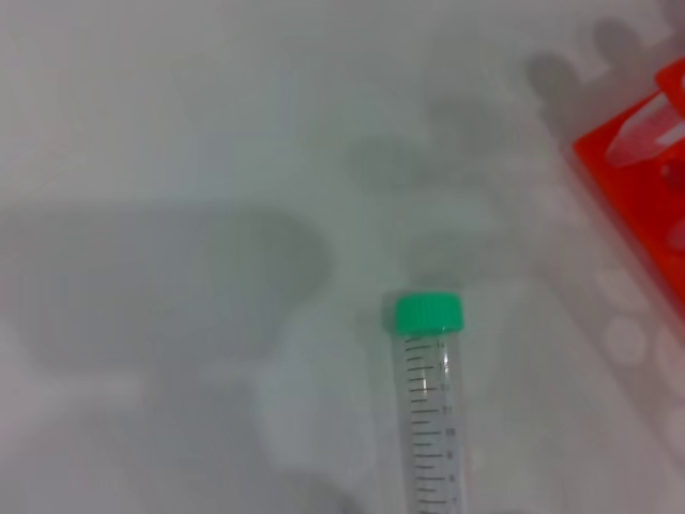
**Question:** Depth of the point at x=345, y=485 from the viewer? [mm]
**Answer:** 200 millimeters

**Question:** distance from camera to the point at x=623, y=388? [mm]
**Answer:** 227 millimeters

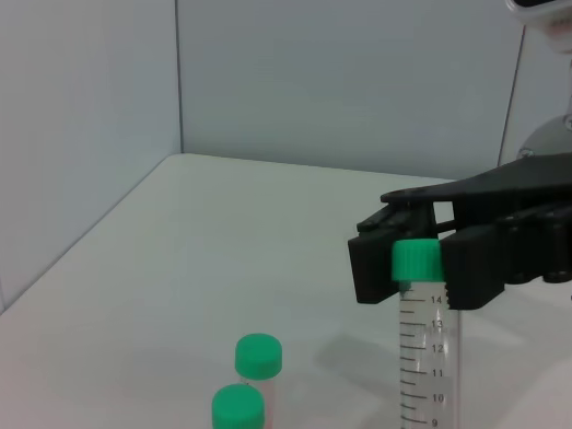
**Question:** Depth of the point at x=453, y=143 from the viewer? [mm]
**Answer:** 769 millimeters

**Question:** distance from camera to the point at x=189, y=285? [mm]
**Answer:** 551 millimeters

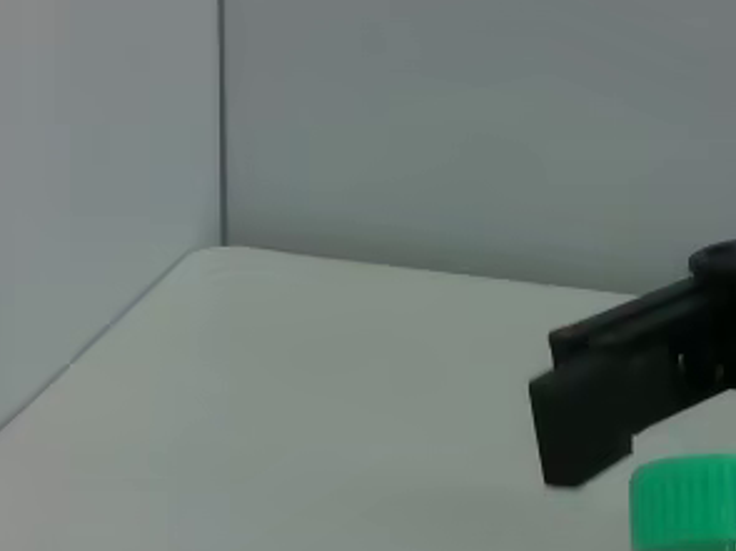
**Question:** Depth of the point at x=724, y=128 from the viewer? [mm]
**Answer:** 764 millimeters

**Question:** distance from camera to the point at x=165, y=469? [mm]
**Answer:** 604 millimeters

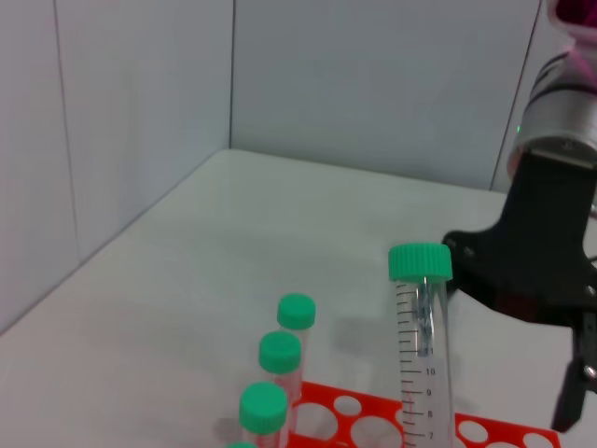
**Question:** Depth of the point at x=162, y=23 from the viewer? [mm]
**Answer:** 578 millimeters

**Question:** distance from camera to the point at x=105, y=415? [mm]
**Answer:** 379 millimeters

